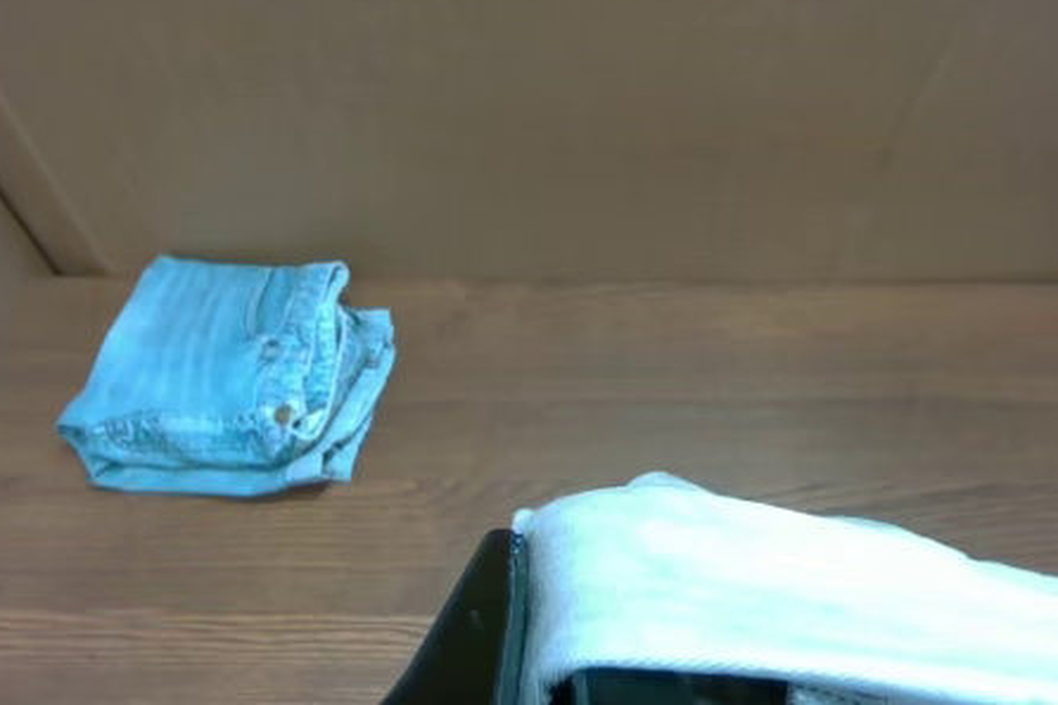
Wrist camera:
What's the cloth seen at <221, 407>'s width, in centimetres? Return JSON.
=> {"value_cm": 26.7}
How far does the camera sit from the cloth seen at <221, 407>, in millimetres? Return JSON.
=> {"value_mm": 702}
